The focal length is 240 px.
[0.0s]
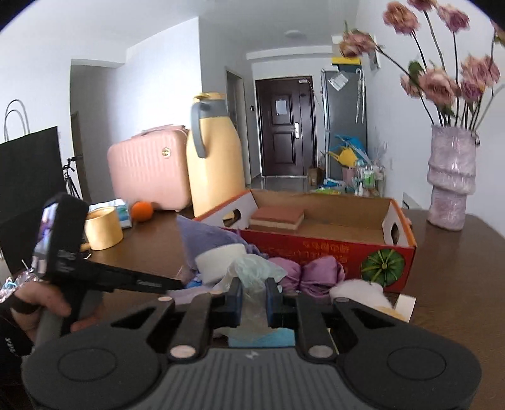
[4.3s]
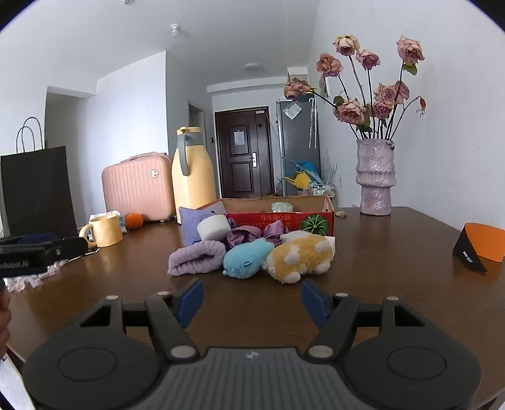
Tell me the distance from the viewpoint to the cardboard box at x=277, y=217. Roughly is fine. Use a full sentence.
The camera is separated from the cardboard box at x=277, y=217 by 48 cm.
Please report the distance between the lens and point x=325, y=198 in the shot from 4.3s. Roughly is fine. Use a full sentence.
The camera depth at point x=325, y=198 in the shot from 4.3s is 63 cm.
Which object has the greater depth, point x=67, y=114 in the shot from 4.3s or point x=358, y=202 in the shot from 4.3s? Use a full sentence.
Of the two, point x=67, y=114 in the shot from 4.3s and point x=358, y=202 in the shot from 4.3s, the farther is point x=67, y=114 in the shot from 4.3s.
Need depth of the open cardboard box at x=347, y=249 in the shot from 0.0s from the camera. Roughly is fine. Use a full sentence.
The camera sees the open cardboard box at x=347, y=249 in the shot from 0.0s at a depth of 27 cm.
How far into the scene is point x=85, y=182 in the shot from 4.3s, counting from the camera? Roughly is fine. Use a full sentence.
Relative to the camera, point x=85, y=182 in the shot from 4.3s sits at a depth of 312 cm.
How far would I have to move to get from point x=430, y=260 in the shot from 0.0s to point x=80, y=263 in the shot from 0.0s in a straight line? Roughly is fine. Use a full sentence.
The distance separating point x=430, y=260 in the shot from 0.0s and point x=80, y=263 in the shot from 0.0s is roughly 49 cm.
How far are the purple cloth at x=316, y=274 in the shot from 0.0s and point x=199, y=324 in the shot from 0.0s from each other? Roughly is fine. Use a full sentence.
The direct distance between the purple cloth at x=316, y=274 in the shot from 0.0s and point x=199, y=324 in the shot from 0.0s works out to 21 cm.
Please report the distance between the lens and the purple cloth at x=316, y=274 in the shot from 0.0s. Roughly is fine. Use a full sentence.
Seen from the camera, the purple cloth at x=316, y=274 in the shot from 0.0s lies at a depth of 26 cm.
